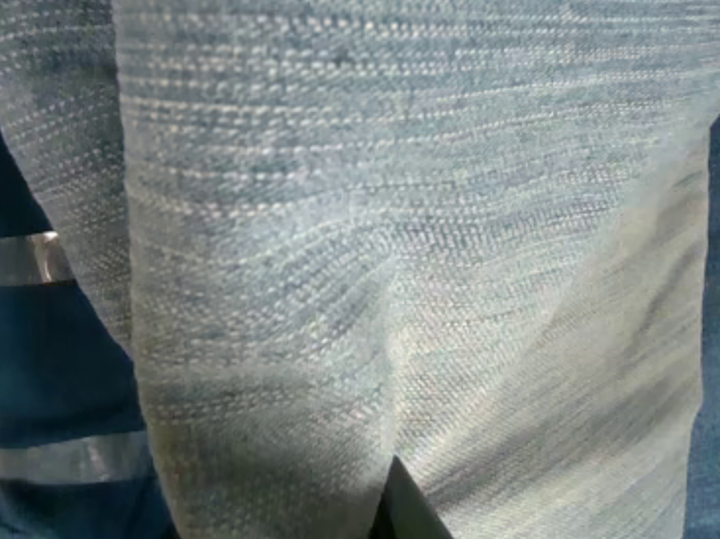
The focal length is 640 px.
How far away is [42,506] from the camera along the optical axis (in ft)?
0.528

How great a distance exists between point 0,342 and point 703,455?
0.213 metres

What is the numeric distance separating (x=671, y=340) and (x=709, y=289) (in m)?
0.023

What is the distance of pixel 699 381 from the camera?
202 mm

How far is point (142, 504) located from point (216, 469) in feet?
0.338

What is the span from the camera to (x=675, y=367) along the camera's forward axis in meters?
0.192

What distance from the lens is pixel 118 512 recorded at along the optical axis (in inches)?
6.37

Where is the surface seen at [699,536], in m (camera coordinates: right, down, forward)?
(0.110, 0.087, 0.216)

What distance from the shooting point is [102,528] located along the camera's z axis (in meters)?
0.161

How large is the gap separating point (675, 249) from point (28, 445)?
0.184 metres

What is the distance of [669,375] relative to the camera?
19.0cm

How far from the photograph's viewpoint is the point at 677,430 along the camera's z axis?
0.650 ft

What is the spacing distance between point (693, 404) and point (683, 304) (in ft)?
0.116

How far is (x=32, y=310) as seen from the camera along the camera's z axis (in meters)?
0.156

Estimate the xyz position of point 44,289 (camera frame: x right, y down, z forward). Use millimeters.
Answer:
(-80, 5, 155)

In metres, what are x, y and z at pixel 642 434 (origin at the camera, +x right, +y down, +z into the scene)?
(0.079, 0.046, 0.185)

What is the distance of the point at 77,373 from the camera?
0.160 m

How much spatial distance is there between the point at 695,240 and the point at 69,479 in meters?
0.185
